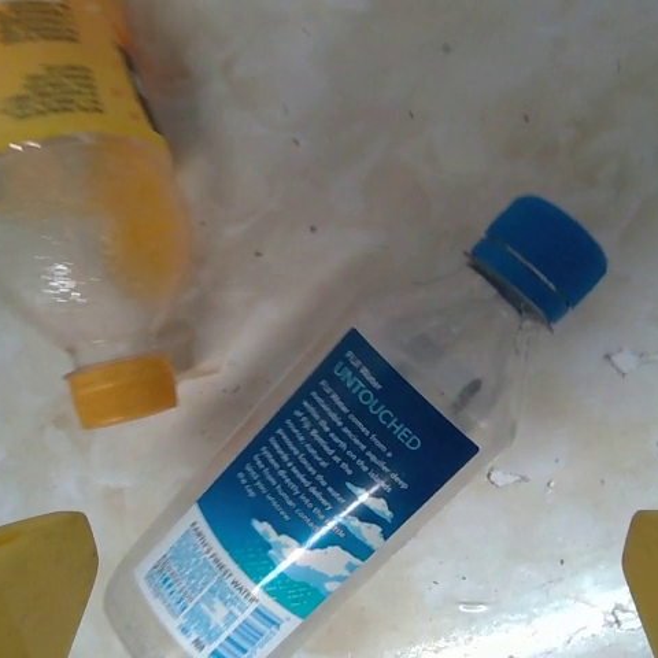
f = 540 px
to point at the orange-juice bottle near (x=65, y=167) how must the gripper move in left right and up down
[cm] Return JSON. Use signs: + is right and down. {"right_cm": -8.1, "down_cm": -5.0}
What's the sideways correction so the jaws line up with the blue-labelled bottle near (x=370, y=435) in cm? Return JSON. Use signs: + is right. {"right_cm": 0.3}
